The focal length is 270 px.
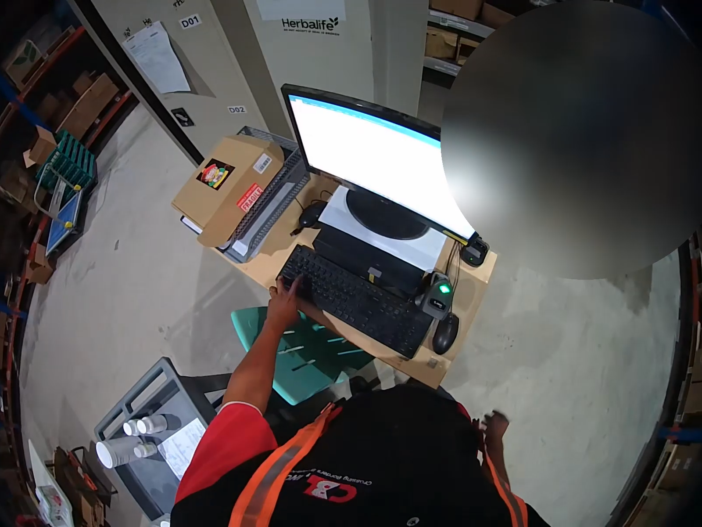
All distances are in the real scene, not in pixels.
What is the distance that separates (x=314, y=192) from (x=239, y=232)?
29.4 centimetres

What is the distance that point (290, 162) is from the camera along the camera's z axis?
28.40 inches

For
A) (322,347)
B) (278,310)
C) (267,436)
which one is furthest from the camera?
(322,347)

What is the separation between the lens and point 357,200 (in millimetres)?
720

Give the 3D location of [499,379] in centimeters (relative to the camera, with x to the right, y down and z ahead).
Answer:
(86.2, 66.1, 128.2)

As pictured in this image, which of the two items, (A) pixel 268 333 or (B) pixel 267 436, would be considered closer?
(B) pixel 267 436

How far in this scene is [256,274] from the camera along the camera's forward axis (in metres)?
0.764

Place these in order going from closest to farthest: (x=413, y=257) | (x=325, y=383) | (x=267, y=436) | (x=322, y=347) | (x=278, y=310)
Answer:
(x=267, y=436) → (x=278, y=310) → (x=413, y=257) → (x=325, y=383) → (x=322, y=347)

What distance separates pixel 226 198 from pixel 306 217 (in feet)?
0.836

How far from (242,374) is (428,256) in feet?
1.676

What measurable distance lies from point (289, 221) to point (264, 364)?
1.542ft

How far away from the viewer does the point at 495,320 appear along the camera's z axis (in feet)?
4.469

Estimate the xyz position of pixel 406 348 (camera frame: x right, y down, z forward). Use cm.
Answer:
(14.6, 22.1, 67.6)

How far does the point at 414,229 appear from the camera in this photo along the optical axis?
701 millimetres

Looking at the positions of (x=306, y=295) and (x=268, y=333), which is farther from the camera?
(x=306, y=295)

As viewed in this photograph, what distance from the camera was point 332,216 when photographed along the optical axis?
720 mm

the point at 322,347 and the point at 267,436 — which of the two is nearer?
the point at 267,436

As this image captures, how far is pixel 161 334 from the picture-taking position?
56.90 inches

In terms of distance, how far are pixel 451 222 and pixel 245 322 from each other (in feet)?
1.911

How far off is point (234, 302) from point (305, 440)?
1.410 m

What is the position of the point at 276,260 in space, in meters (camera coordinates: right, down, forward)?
(-0.218, -0.009, 0.777)

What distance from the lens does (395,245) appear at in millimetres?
691

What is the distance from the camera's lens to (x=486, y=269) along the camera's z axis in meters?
0.747
